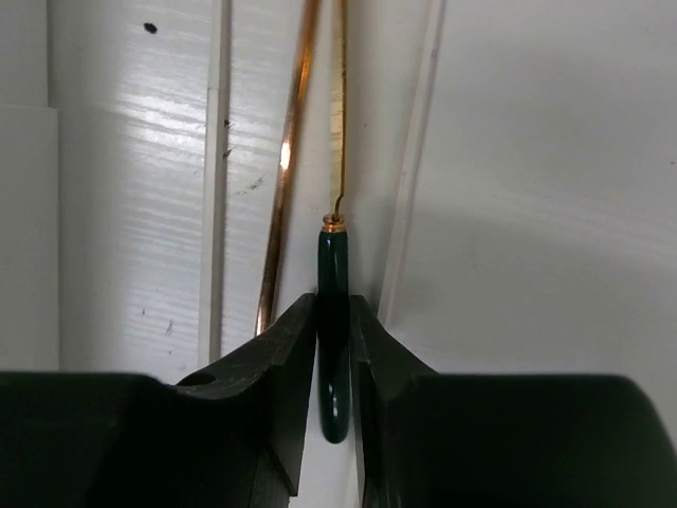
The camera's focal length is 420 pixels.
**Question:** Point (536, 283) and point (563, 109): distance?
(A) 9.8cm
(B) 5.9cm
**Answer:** (B)

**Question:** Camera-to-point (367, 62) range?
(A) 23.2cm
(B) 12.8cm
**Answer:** (B)

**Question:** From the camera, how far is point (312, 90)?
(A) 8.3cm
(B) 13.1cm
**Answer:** (B)

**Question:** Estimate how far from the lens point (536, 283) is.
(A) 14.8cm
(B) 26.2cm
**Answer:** (A)

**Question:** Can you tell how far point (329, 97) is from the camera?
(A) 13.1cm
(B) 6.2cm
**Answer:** (A)

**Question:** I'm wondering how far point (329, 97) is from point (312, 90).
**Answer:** 0.6cm

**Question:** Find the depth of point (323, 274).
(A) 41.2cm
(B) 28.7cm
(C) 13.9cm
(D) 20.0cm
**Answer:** (C)

